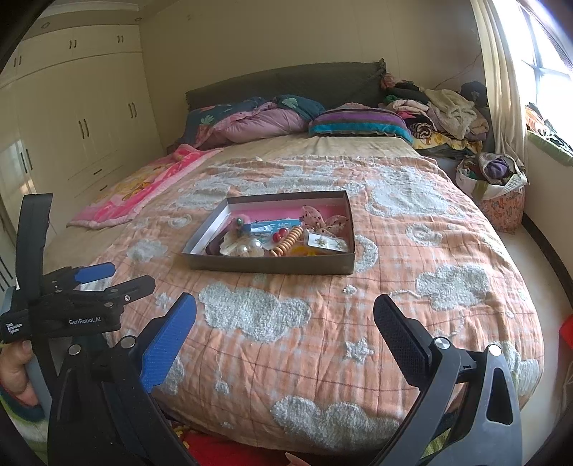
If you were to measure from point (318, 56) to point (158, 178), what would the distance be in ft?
6.45

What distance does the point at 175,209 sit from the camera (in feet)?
2.07

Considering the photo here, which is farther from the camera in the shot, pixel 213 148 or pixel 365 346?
pixel 213 148

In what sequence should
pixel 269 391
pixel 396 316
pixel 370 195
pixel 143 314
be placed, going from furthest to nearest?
pixel 370 195 > pixel 143 314 > pixel 269 391 > pixel 396 316

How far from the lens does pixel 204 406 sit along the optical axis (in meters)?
0.21

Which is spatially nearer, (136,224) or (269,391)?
(269,391)

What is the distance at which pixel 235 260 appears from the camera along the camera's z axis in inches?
13.70

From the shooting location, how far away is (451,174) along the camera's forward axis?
1.27 meters

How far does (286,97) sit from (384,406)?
1608 mm

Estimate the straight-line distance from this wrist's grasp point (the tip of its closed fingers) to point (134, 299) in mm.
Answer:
130

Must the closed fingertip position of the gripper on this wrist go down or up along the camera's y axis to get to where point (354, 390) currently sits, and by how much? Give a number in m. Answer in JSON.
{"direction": "down", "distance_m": 0.137}

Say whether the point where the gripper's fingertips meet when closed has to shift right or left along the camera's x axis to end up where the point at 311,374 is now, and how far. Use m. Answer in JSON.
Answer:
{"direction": "right", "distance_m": 0.030}

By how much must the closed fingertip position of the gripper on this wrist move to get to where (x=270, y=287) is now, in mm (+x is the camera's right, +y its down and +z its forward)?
(-23, 45, 208)

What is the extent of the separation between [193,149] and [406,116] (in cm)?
155.9

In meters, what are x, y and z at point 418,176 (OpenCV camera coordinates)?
(0.429, -0.187, 0.595)

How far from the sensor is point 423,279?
0.29 meters

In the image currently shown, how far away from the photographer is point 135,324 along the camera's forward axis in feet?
0.97

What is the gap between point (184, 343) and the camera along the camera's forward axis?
267 mm

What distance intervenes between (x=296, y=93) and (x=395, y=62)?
1.10m

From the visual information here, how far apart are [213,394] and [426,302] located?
0.32m

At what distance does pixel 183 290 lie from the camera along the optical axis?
1.144 feet

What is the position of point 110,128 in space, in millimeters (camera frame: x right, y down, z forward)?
(-2023, -1228, 1714)

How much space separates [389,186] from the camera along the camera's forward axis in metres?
0.57

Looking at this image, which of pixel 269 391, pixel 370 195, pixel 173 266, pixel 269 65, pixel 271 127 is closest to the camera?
pixel 269 391

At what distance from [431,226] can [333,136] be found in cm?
100.5

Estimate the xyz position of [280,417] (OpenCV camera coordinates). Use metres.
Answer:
(-0.005, 0.211, 0.190)

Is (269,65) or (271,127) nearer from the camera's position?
(271,127)
